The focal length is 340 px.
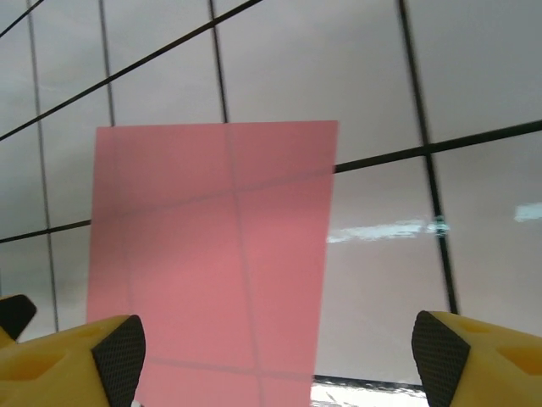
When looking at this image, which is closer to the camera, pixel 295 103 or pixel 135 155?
pixel 295 103

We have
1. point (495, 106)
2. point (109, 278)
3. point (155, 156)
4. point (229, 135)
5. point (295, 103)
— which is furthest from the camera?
point (109, 278)

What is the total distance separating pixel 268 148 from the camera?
17.8cm

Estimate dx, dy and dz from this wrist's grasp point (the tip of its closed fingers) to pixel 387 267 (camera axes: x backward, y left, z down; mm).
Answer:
(-55, -50, -8)

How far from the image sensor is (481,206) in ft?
0.428

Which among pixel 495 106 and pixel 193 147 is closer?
pixel 495 106

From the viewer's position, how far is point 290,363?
17.2 centimetres

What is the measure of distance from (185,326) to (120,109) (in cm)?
15.6

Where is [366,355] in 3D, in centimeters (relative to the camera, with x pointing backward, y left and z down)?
(-15.3, -4.4, 6.8)

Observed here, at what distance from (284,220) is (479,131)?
94 mm

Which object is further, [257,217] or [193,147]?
[193,147]

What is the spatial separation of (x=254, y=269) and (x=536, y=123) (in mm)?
139

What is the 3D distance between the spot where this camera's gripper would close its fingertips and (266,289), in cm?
8.7

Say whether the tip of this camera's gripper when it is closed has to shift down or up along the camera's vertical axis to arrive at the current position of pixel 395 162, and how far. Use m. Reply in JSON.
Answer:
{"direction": "up", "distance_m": 0.054}

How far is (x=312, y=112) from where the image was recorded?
16.5 cm

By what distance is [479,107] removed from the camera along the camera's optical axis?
0.131m

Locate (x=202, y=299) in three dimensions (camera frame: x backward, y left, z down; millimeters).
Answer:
(-201, 41, 56)

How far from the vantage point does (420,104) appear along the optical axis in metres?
0.141

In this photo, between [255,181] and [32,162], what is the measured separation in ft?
0.785

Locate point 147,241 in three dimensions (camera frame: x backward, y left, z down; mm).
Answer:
(-224, 83, 23)

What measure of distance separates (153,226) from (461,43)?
7.65 inches

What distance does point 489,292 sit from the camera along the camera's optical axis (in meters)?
0.129

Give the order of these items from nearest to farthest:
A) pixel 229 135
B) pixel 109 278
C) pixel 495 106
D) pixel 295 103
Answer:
pixel 495 106
pixel 295 103
pixel 229 135
pixel 109 278

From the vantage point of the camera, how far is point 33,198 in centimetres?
29.9

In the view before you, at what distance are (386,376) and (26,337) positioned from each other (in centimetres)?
32.2

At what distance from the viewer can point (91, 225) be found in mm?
256

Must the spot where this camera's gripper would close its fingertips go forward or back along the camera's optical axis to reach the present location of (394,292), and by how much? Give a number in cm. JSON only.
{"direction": "forward", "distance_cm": 5.4}
